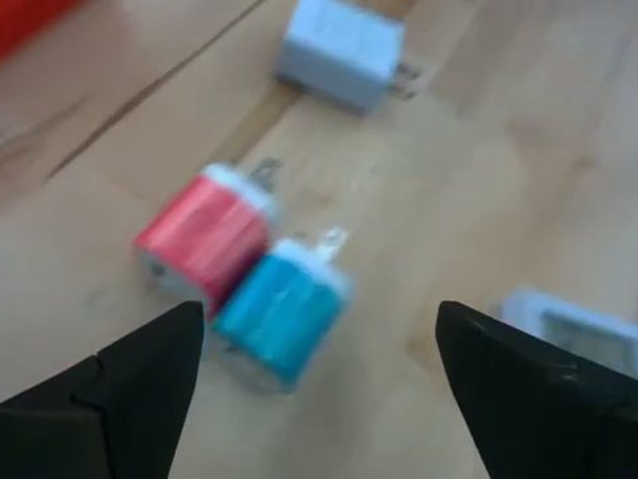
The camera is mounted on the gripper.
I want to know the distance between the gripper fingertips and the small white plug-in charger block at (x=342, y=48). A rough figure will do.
12 cm.
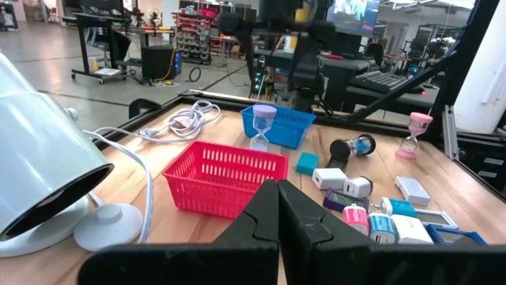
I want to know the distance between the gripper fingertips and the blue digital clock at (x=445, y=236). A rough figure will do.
34 cm.
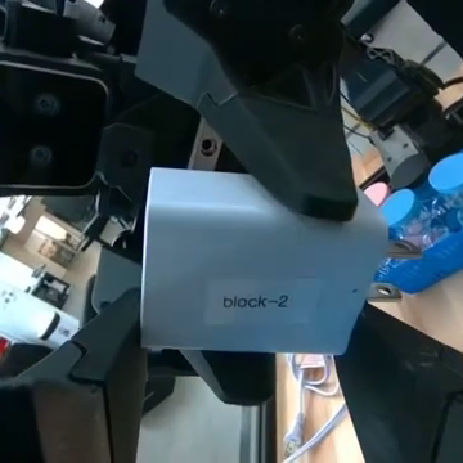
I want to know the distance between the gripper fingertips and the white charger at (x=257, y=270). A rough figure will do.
3 cm.
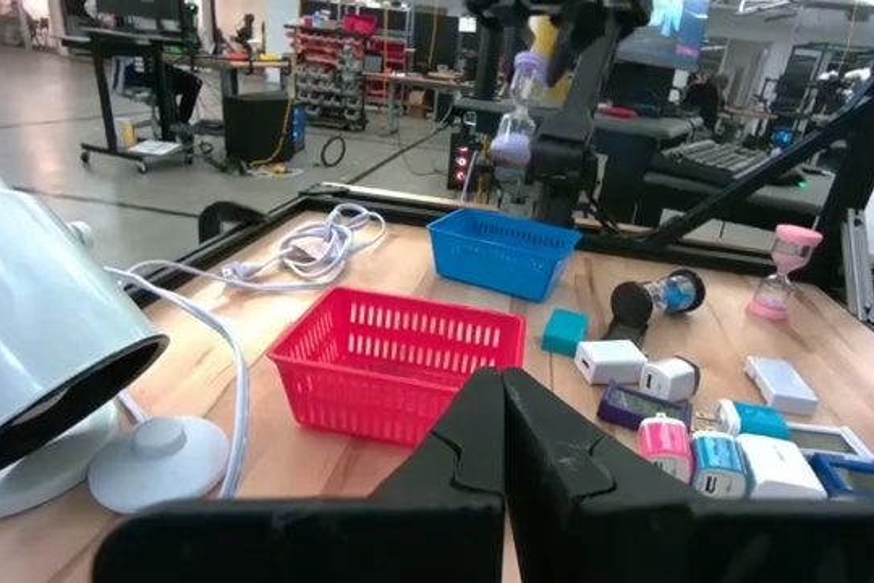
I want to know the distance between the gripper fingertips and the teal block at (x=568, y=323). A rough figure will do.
39 cm.
